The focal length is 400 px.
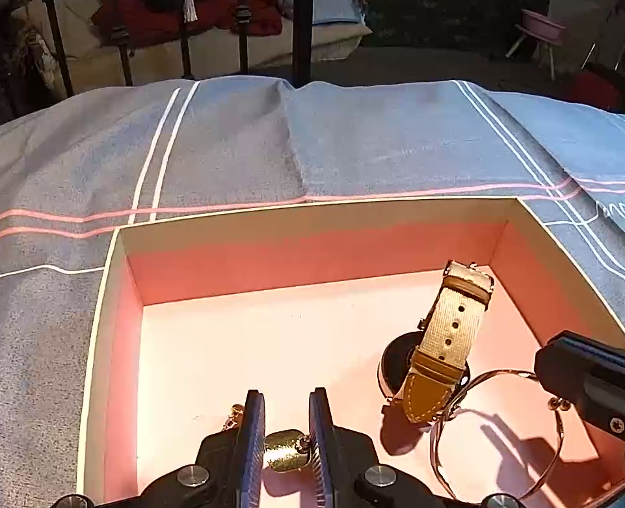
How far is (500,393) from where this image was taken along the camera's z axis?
6.23 inches

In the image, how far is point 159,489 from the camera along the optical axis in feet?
0.221

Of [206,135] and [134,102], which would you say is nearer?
[206,135]

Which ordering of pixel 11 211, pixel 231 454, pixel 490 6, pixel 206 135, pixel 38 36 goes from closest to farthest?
pixel 231 454, pixel 11 211, pixel 206 135, pixel 38 36, pixel 490 6

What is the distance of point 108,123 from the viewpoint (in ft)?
0.950

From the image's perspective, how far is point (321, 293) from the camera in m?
0.195

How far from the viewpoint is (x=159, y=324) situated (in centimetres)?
17.4

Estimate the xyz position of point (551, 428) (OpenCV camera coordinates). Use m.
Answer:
(0.110, 0.075, 0.144)

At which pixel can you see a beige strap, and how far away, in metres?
[446, 345], 0.120 metres

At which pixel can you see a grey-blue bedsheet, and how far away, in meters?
(30, 250), 0.193 meters

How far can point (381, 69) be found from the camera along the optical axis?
6.003ft

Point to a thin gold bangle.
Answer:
(492, 432)

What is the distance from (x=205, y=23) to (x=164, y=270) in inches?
46.73

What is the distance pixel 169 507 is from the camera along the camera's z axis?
6.2cm

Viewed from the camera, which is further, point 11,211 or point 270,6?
point 270,6

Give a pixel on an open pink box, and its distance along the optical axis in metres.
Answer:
(316, 214), 0.172 metres

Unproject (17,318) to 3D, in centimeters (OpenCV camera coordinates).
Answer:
(-14.8, 2.8, 15.9)

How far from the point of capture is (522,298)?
0.195 metres

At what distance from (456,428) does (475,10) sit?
9.367 ft

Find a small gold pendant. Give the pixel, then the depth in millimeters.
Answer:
(285, 450), 115 millimeters

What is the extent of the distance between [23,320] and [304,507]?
158mm

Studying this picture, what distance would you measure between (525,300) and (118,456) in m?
0.201
